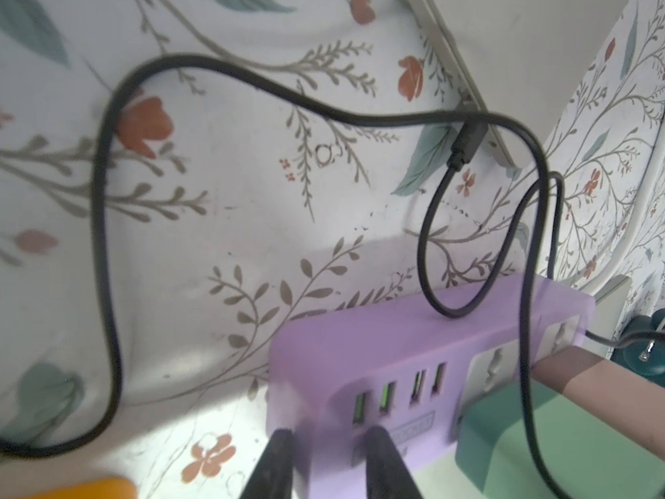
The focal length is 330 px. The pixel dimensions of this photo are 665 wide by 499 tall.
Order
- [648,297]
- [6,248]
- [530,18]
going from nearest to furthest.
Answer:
[6,248] → [530,18] → [648,297]

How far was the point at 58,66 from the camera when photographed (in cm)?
6.3

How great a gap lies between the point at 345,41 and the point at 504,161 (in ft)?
0.25

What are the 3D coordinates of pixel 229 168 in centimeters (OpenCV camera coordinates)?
(-2.6, -1.9, 8.3)

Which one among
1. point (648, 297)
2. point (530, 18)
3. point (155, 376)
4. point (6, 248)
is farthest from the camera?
point (648, 297)

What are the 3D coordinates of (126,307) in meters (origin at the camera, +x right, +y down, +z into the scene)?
(-0.050, 0.013, 0.079)

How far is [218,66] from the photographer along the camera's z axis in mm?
74

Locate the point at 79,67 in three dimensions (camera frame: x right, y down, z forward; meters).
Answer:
(-0.048, -0.033, 0.064)

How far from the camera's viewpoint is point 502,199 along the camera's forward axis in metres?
0.15

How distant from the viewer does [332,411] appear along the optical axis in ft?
0.28

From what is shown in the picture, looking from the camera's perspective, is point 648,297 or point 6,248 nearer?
point 6,248

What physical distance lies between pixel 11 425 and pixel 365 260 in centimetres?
9.9

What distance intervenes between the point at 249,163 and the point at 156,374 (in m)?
0.06

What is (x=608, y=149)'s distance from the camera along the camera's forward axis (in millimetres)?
199

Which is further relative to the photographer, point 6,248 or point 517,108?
point 517,108

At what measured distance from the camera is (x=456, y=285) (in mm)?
147

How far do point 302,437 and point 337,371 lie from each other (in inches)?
0.78

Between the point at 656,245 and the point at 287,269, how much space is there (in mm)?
406

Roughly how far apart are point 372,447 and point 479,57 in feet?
0.37

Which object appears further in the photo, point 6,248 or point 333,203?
point 333,203

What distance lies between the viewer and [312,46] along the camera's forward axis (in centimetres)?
8.5

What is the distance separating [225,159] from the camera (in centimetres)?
8.2

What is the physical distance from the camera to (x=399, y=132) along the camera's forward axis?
0.10m
